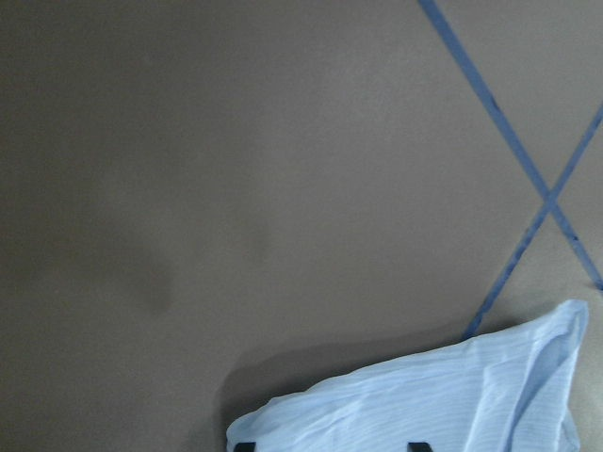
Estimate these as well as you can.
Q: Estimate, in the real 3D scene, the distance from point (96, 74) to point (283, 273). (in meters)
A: 0.120
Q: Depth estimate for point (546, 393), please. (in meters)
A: 0.344
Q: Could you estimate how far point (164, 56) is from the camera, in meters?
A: 0.179
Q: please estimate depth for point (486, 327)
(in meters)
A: 0.308
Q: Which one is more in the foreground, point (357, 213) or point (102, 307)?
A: point (102, 307)
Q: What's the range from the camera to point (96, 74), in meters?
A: 0.167
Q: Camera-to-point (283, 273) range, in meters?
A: 0.222
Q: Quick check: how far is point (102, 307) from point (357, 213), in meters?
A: 0.133
